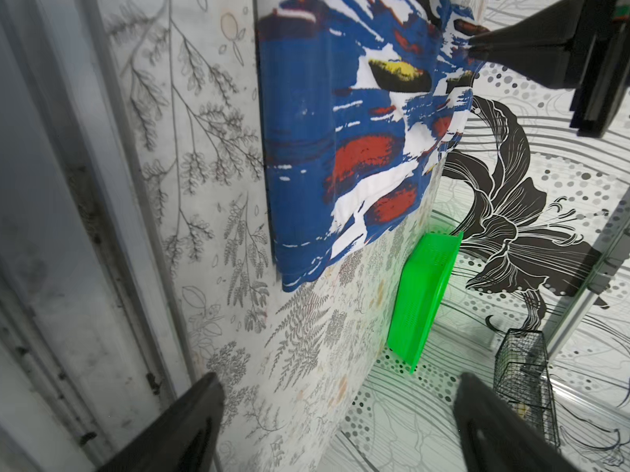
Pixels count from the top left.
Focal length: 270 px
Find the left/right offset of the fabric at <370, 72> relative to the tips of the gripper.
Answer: Right 22 mm.
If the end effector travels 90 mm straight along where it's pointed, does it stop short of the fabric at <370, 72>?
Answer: Yes.
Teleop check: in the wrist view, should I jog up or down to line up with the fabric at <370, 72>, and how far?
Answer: Up 102 mm.
